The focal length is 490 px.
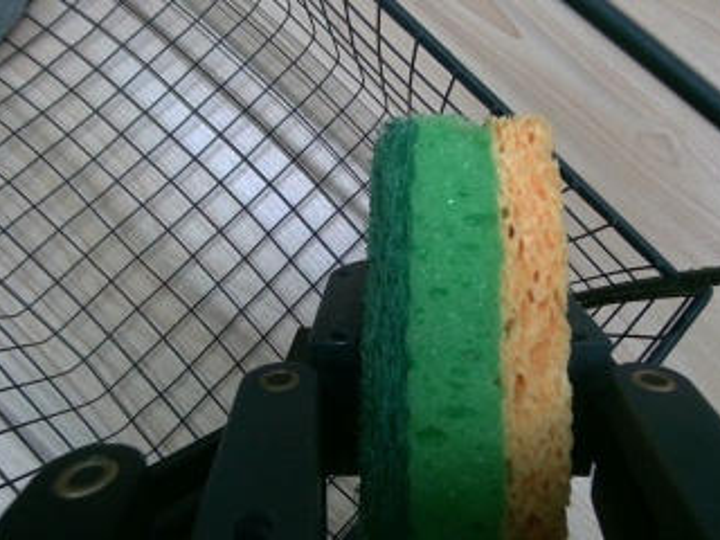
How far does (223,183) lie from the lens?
0.18 metres

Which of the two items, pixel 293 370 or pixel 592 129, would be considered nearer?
pixel 293 370

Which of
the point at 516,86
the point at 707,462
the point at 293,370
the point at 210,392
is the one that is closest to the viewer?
the point at 707,462

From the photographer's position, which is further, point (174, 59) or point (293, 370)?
point (174, 59)

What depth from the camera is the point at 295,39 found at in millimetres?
192

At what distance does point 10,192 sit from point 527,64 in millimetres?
200

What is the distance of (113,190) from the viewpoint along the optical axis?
0.598ft

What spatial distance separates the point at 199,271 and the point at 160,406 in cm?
4.7

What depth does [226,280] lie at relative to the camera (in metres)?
0.18

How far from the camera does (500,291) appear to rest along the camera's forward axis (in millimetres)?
64

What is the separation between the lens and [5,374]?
6.79 inches

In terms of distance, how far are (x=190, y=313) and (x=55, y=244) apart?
0.176 feet

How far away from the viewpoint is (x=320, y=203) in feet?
0.60

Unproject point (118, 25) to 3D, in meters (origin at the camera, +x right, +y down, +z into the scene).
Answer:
(-0.092, -0.093, 0.193)

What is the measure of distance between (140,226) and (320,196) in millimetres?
65

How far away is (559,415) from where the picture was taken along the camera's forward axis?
0.06 metres

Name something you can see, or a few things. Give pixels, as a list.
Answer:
- green-and-orange scouring sponge (466, 327)

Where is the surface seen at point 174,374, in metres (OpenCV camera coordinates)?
(-0.063, 0.036, 0.172)
